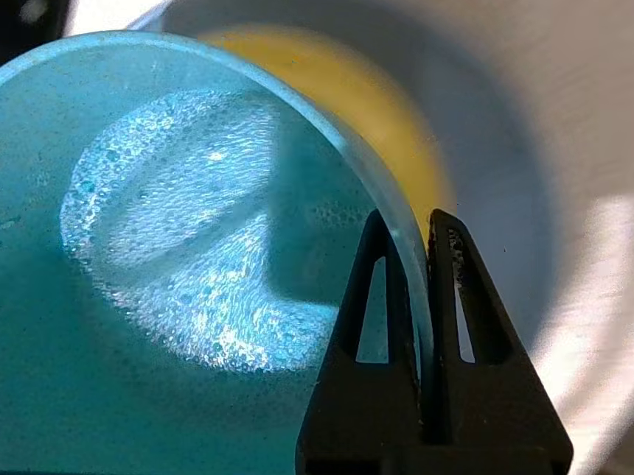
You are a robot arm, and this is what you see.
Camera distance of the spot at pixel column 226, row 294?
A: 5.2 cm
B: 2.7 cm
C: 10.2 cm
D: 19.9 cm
D
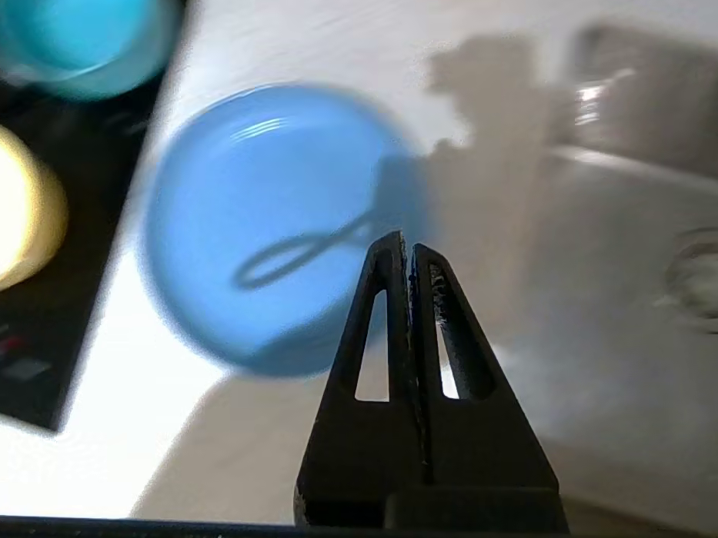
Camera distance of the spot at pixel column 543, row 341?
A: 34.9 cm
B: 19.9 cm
A
